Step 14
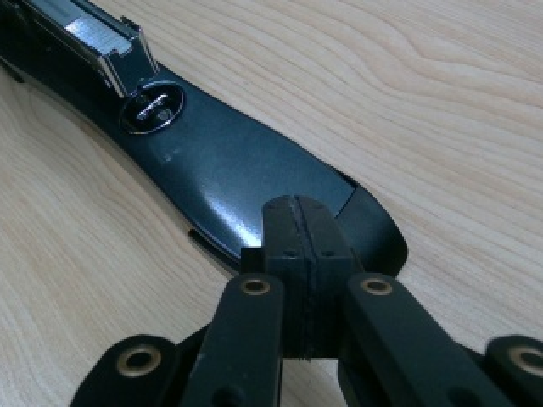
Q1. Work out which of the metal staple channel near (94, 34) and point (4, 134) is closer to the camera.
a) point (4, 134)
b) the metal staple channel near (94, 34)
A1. b

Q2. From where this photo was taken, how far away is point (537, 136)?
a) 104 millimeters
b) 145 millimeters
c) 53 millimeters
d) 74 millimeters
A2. b

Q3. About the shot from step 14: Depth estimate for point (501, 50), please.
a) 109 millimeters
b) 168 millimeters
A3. b

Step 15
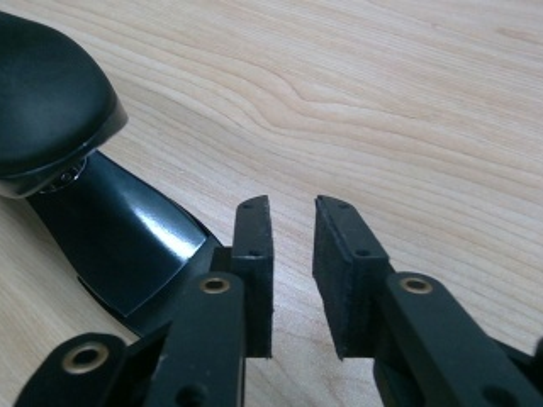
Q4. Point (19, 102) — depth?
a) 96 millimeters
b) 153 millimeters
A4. a

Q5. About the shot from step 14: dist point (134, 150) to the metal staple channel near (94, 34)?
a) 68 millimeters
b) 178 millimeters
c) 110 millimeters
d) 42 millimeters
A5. d

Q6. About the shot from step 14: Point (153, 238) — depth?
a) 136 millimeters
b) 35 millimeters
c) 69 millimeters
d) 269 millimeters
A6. a

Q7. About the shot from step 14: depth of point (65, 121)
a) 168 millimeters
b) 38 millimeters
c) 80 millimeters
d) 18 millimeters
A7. a

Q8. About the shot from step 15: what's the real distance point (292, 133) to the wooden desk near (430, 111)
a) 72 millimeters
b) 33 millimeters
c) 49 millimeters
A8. a

